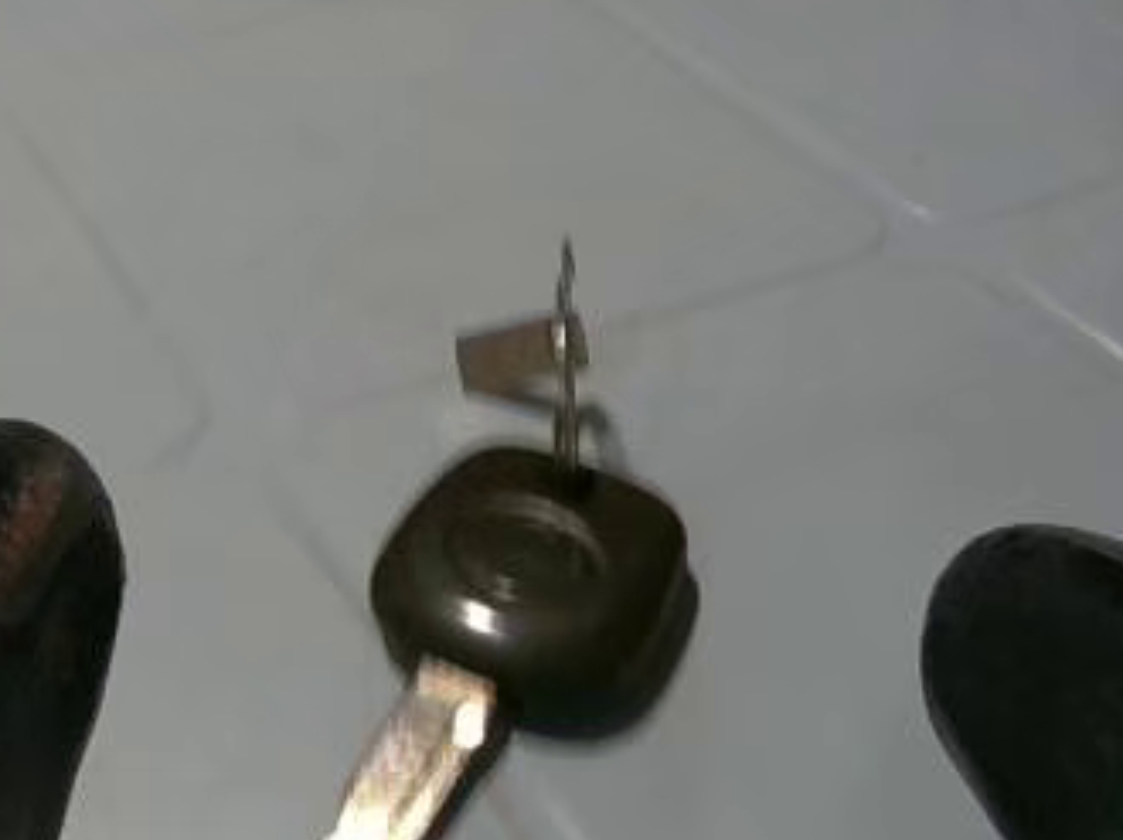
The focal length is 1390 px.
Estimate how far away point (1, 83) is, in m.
0.253
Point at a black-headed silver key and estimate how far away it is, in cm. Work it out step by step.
Location: (535, 600)
Opposite edges: (371, 592), (650, 701)
Size in pixels = √((650 − 371)² + (701 − 592)²) = 300 px
Actual size ≈ 3.4 cm
Distance = focal length × actual size / size in pixels = 1390 × 3.4 / 300 = 15.8 cm
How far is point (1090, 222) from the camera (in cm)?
21.7
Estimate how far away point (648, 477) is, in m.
0.181
